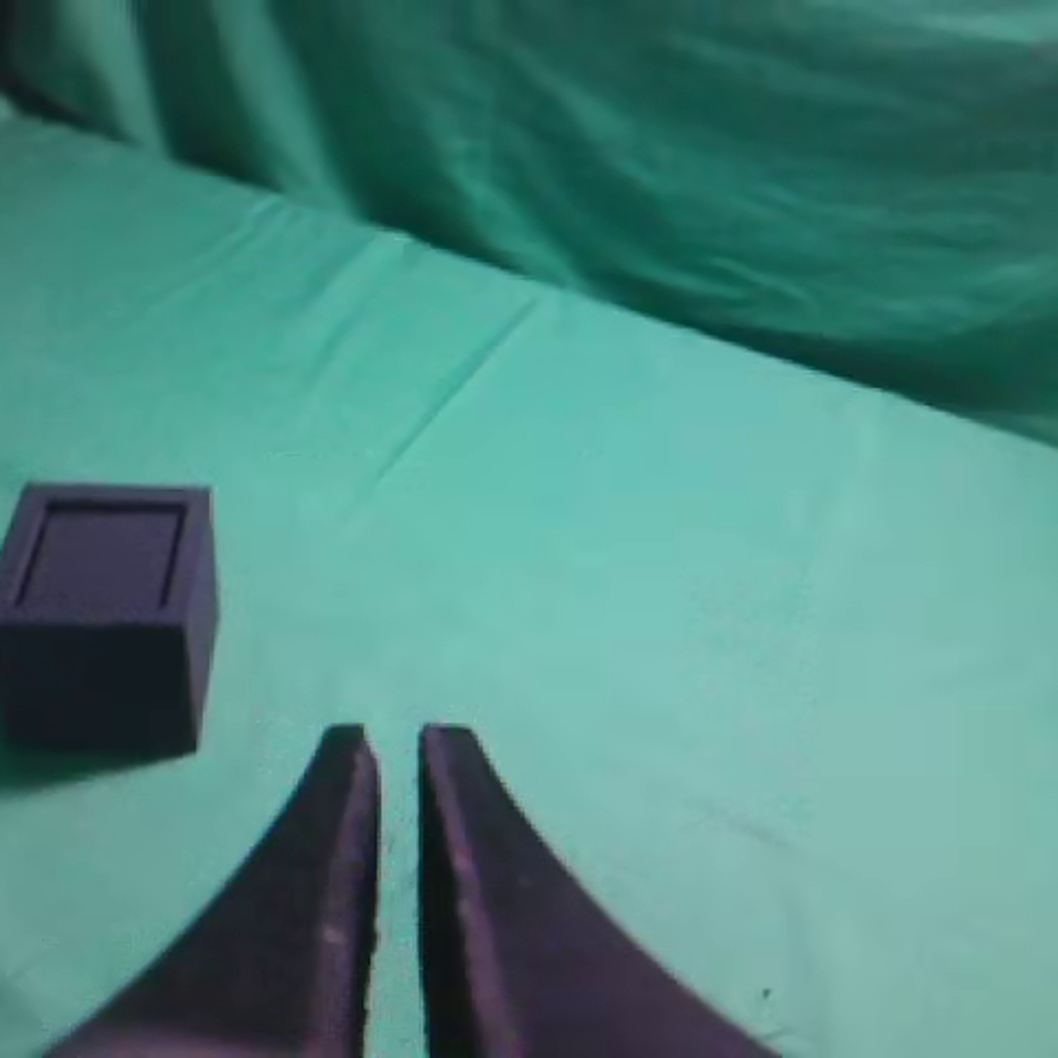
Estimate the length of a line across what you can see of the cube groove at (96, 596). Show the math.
Actual size ≈ 11.9 cm
Opposite edges: (92, 755), (99, 484)
Size in the image = √((99 - 92)² + (755 - 484)²) = 271 px
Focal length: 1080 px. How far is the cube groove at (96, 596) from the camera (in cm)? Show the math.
Depth = focal length × actual size / size in the image = 1080 × 11.9 / 271 = 47.4 cm
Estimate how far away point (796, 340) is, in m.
0.756
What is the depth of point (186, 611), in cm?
43.4
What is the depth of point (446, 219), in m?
0.860
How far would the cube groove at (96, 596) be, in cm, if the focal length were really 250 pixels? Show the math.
Depth = focal length × actual size / size in the image = 250 × 11.9 / 271 = 11.0 cm
